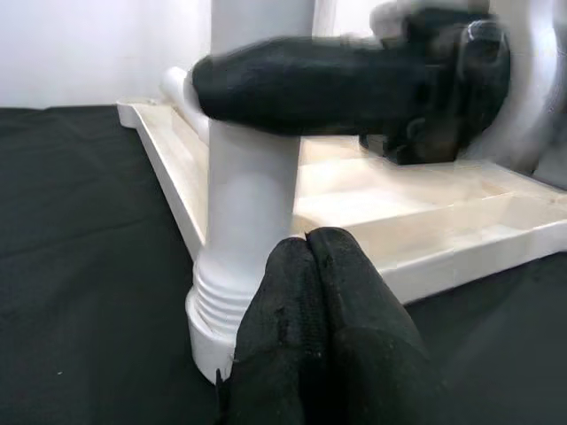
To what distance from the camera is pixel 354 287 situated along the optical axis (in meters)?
0.067

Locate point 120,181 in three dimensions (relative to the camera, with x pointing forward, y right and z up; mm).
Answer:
(319, -149, 27)

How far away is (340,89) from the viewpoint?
3.74 inches

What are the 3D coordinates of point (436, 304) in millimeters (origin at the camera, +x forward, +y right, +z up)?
(226, 94, -59)

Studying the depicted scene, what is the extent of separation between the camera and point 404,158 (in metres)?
0.117

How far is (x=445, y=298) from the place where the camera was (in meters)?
0.231

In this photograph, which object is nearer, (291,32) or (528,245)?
(291,32)

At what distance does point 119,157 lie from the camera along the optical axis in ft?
1.184

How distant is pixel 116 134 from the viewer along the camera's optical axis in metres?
0.410

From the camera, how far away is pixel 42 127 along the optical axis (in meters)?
0.404

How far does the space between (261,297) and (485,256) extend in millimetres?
215

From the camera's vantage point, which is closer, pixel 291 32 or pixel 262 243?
pixel 291 32

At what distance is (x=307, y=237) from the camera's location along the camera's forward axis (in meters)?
0.090

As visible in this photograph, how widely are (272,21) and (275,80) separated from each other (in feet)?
0.081

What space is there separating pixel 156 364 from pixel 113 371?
19 millimetres

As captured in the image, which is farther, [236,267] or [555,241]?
[555,241]

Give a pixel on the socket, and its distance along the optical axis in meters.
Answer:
(217, 310), 0.148 meters

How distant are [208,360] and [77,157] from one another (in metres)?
0.284
